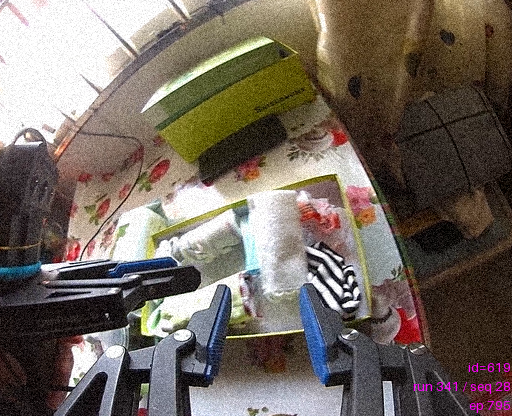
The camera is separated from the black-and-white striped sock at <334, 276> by 18.2 cm.
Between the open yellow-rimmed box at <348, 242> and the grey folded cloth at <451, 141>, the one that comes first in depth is the open yellow-rimmed box.
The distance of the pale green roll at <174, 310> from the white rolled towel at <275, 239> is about 13.6 cm.
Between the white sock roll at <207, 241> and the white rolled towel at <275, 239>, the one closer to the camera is the white rolled towel.
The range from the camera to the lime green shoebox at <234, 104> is 36.2 cm.
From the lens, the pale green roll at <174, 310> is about 22.2 cm away.
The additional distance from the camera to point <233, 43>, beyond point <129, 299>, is 30.0 cm.
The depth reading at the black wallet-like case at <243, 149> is 37.1 cm.
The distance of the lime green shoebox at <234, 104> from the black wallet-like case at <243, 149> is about 8.2 cm.
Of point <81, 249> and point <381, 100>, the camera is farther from point <81, 249>.
